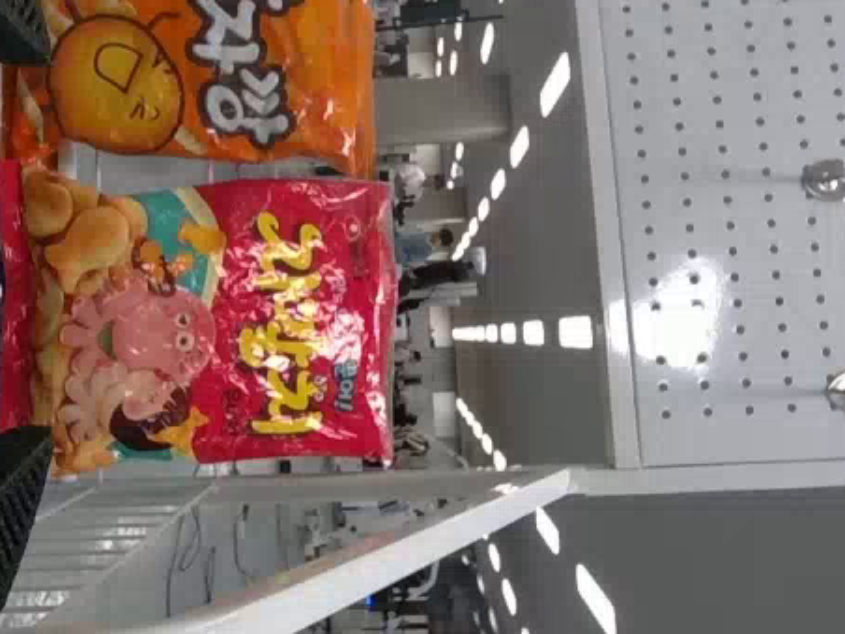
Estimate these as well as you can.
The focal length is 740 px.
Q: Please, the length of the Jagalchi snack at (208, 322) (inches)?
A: It's about 9 inches long.
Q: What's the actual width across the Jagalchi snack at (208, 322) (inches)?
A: The Jagalchi snack at (208, 322): about 6 inches.
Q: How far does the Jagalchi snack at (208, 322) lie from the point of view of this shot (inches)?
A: About 16 inches from the camera.
